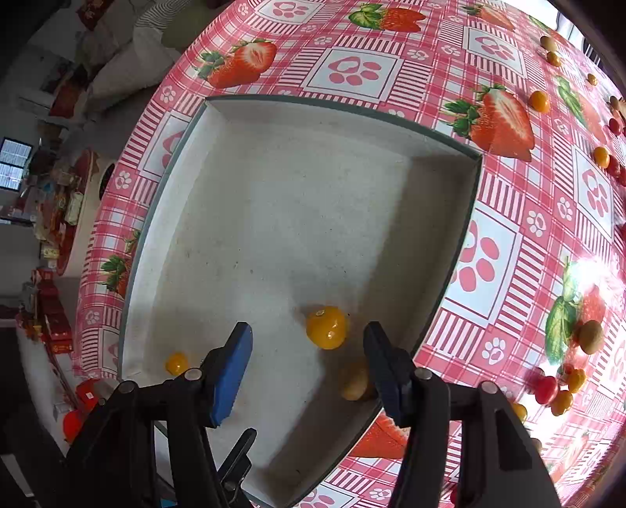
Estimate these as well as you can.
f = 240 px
**Estimate the camera's range to the spot at pixel (310, 405).**
5.8 in

**Estimate the camera's range to the spot at pixel (119, 342).**
6.8 in

**Estimate the camera's range to the spot at pixel (350, 202).**
5.8 in

**Estimate the camera's range to the spot at pixel (201, 83).**
7.0 in

**Estimate the camera's range to the spot at pixel (261, 113).**
6.1 in

**Estimate the camera's range to the spot at pixel (221, 93).**
7.4 in

**Does the spot at pixel (188, 361) fall at a range of less than 2.9 in from the camera?**
no

